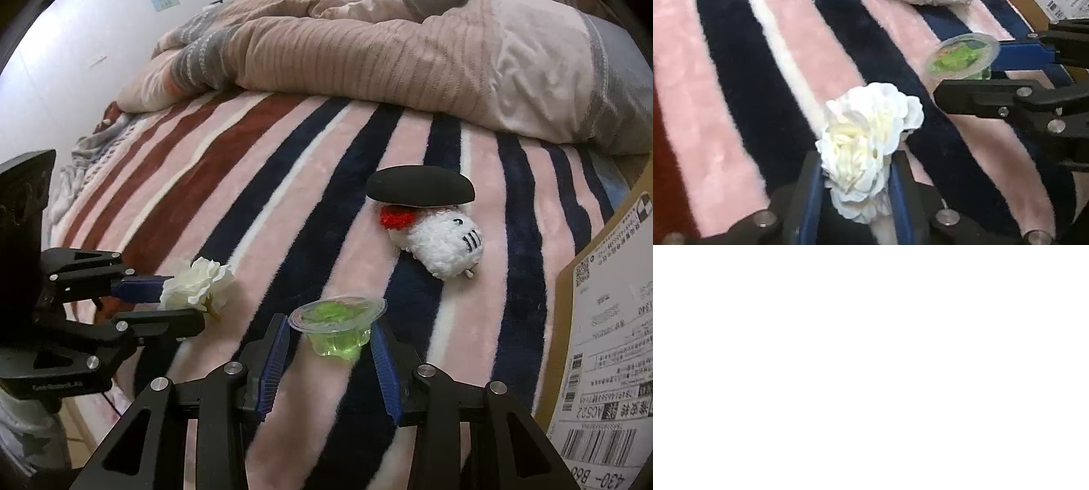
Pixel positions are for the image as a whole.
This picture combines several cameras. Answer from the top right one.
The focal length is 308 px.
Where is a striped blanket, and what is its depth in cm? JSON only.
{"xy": [656, 41], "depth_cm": 14.1}
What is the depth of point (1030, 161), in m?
0.163
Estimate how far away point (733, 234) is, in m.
0.070
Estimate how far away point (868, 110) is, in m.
0.120
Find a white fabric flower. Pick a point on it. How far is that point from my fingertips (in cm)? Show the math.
Where the fingertips would meet: pixel (855, 160), depth ≈ 13.1 cm
White fabric flower: pixel (865, 137), depth ≈ 11.3 cm
Forward = object depth - fingertip depth = 11.3 - 13.1 = -1.8 cm
Right of the fingertips ≈ 0.4 cm
Down from the fingertips ≈ -1.4 cm
Total distance = √(forward² + right² + down²) = √((-1.8)² + 0.4² + (-1.4)²) = 2.3 cm
